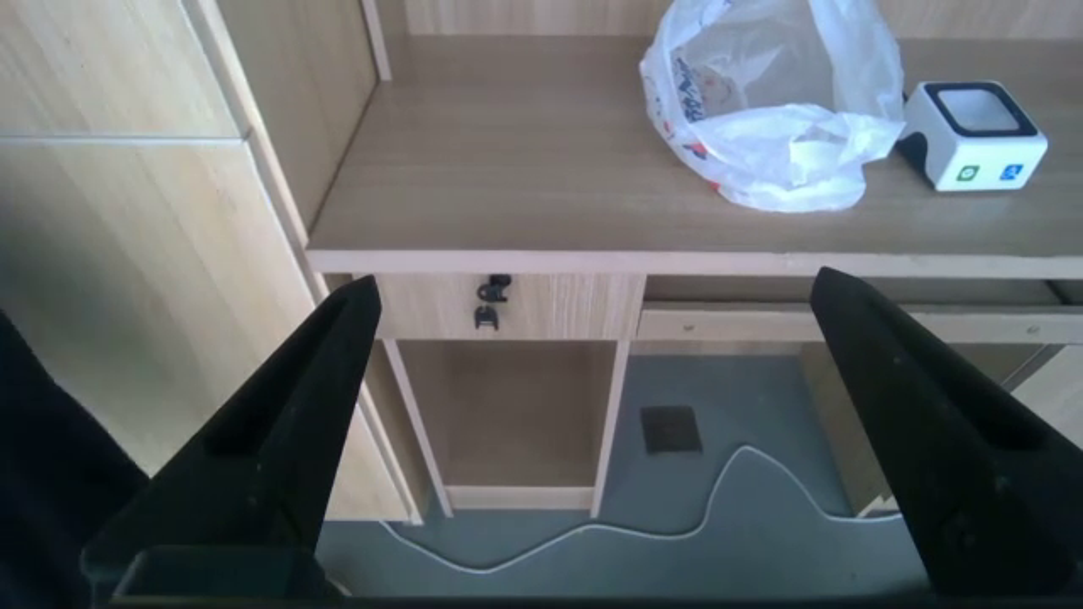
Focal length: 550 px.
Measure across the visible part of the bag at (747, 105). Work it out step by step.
True size ≈ 23.4 cm
Opposite edges: (648, 105), (901, 105)
Size in the image = 901 - 648 = 253 px
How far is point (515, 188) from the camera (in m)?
0.564
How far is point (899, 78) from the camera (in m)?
0.523
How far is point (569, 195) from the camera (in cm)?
55.7
